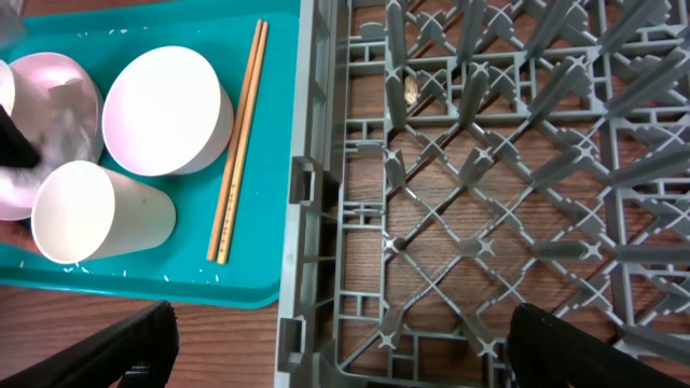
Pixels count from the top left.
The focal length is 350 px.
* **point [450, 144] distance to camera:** 0.29 metres
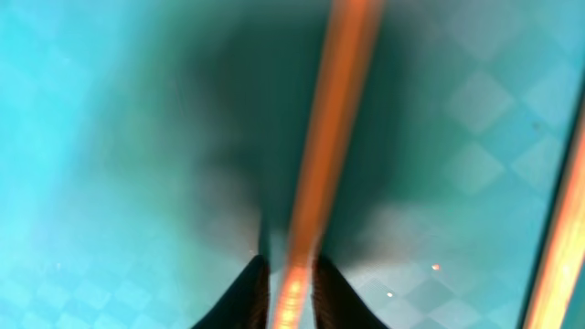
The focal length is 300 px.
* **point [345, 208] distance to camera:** 0.09 metres
